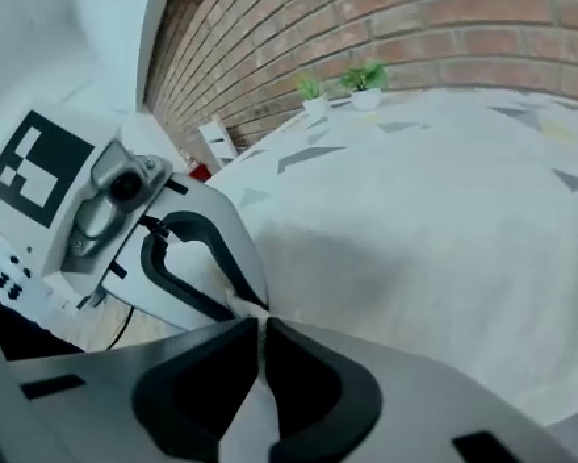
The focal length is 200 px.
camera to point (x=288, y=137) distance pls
It's roughly 43.2 centimetres from the lens.
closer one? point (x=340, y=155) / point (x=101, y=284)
Point (x=101, y=284) is in front.
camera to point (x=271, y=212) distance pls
It's 23.4 centimetres away.
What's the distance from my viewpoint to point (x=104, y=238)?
8.9 centimetres, roughly.
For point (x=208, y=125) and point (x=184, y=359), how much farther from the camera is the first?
Close to 91.8 centimetres.
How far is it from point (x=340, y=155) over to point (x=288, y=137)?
Looks like 21.0 centimetres.
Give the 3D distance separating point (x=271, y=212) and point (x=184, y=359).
They're about 19.3 centimetres apart.
